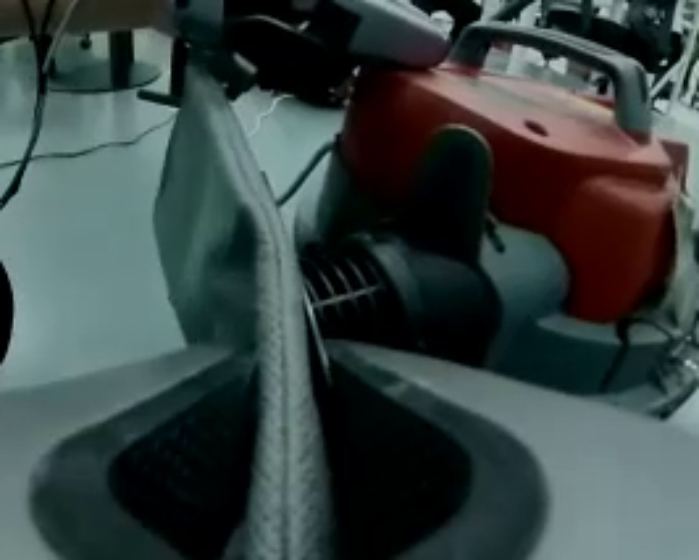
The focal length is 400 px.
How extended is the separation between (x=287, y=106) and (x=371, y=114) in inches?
51.76

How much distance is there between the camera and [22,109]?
1.016 meters

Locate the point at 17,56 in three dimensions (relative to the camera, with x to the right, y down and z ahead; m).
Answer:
(-1.778, -1.062, 1.423)

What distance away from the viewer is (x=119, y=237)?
0.721 metres

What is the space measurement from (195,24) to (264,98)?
1386 mm

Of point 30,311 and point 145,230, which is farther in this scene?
point 145,230

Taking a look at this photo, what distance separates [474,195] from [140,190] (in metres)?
0.882

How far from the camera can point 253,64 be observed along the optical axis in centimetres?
21.9

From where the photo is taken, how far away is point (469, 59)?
25.9cm

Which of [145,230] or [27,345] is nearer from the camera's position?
[27,345]

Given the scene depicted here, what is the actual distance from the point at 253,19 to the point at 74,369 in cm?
56.1

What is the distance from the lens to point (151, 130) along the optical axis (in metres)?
1.064

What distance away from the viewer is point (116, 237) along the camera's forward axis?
719 mm

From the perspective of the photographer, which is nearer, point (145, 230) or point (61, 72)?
point (145, 230)

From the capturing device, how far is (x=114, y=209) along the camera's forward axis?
0.773m

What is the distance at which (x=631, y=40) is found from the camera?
1.312m

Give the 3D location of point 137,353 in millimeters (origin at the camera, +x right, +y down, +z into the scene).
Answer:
(-312, 126, 570)
